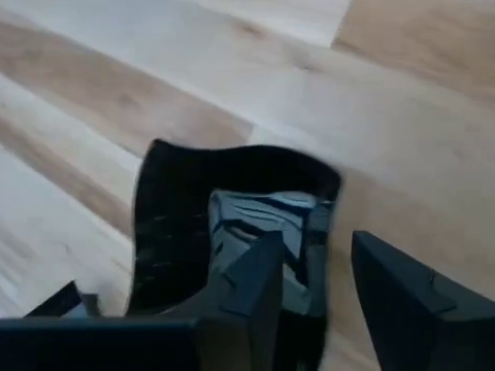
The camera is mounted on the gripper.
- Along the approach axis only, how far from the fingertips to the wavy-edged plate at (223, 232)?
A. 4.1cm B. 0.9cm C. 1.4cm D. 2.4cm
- A.
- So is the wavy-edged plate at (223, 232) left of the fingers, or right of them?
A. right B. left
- B.
